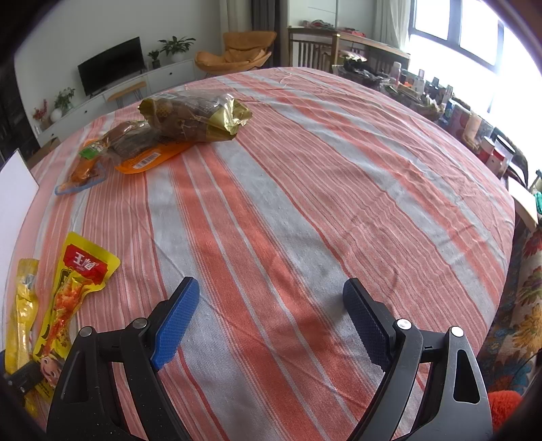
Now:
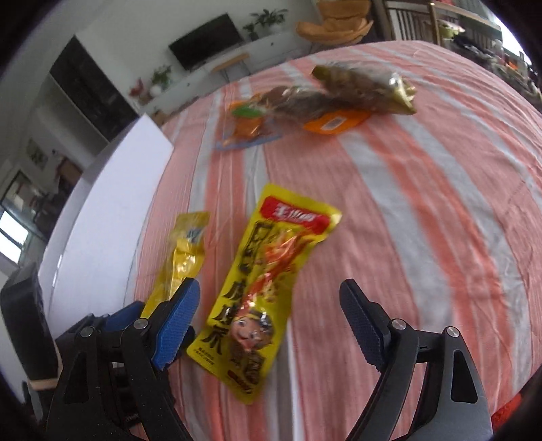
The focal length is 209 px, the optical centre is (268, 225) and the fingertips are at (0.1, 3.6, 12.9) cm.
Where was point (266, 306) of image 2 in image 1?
[61, 349]
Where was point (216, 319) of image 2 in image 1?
[38, 356]
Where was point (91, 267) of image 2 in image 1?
out of view
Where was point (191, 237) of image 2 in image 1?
[27, 283]
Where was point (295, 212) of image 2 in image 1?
[87, 260]
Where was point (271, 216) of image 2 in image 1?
[72, 264]
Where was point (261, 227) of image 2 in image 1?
[65, 274]
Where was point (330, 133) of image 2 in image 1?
[140, 171]
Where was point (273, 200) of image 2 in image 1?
[72, 248]
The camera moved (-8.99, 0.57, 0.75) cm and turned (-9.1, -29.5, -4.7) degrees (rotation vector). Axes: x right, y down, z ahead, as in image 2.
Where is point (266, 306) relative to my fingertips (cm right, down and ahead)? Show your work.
In image 1: (61, 349)
Lens distortion: too large to triangulate
Depth by eye ≈ 13.6 cm
Right of the camera ≈ -0.2 cm
Down from the camera ≈ 5.5 cm
Offset = (right, down, depth) - fingertips = (-0.2, 5.5, 13.6) - (0.1, 3.6, 12.9) = (-0.3, 1.9, 0.7) cm
Between the fingers? no
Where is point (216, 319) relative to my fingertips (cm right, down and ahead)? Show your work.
In image 1: (38, 356)
Lens distortion: too large to triangulate
Depth by eye ≈ 14.5 cm
Right of the camera ≈ -3.9 cm
Down from the camera ≈ 7.2 cm
Offset = (right, down, depth) - fingertips = (-3.9, 7.2, 14.5) - (0.1, 3.6, 12.9) = (-4.0, 3.6, 1.6) cm
Between the fingers? no
